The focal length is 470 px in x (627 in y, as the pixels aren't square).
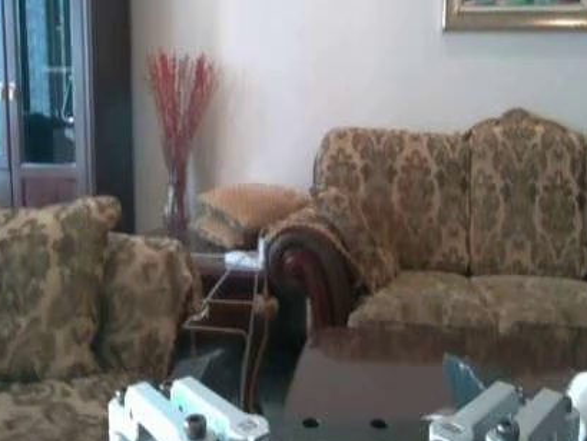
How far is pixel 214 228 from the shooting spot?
2.301 m

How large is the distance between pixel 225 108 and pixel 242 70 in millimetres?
190

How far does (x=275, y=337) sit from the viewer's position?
1880mm

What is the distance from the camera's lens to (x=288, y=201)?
7.571 feet

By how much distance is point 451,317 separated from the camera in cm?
165.6

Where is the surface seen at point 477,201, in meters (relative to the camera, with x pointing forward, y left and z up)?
(2.216, -0.891, 0.073)

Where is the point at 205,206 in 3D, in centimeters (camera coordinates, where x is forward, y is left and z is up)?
(231.8, 43.4, 5.4)

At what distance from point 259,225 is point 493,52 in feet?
4.724

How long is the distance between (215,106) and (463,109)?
4.592 ft

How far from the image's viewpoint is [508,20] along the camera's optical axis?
241.8 cm

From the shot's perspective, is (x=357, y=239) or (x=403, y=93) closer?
(x=357, y=239)

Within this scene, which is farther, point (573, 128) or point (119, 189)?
point (119, 189)

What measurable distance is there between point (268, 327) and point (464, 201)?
107.3cm

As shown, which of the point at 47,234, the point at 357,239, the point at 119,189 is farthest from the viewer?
the point at 119,189

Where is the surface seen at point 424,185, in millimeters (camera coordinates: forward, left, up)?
(2241, -638, 131)

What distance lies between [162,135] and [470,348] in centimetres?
191.7

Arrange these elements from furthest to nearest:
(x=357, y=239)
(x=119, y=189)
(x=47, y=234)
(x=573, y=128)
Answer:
(x=119, y=189) → (x=573, y=128) → (x=357, y=239) → (x=47, y=234)

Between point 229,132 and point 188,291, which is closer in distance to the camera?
point 188,291

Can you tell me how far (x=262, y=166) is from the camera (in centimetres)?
270.2

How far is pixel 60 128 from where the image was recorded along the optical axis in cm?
251.9

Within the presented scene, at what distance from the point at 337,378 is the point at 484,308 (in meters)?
0.924

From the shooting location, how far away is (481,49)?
245.3 centimetres

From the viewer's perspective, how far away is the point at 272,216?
2.210m
